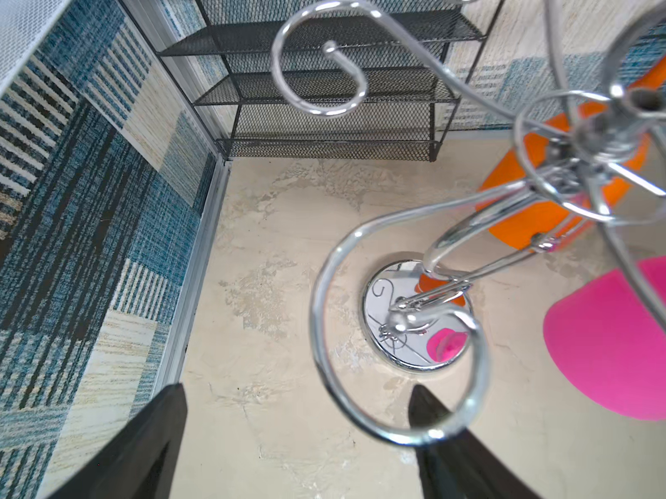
- the spot at pixel column 404, row 394 z-depth (mm): 382
- straight-line distance the spot at pixel column 361, row 212 to the spot at pixel column 625, row 324 (mm): 338
- lens-to-spot at pixel column 244, row 436 distance (mm): 372
- the spot at pixel column 361, row 212 z distance from camera (mm): 479
- depth to the spot at pixel column 540, row 53 (mm): 427
